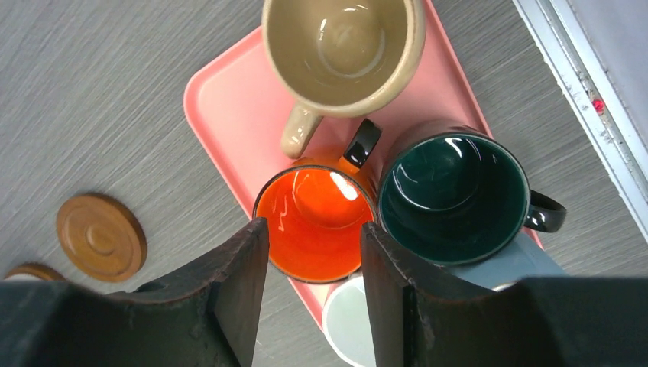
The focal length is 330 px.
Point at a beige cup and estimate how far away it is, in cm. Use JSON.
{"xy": [343, 43], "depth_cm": 25.6}
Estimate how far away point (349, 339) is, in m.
0.246
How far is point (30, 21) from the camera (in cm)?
31.3
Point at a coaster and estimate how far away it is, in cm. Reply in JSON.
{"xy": [102, 238], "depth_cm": 37.5}
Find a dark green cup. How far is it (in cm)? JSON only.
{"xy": [458, 200], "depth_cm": 27.4}
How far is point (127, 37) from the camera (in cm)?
29.9
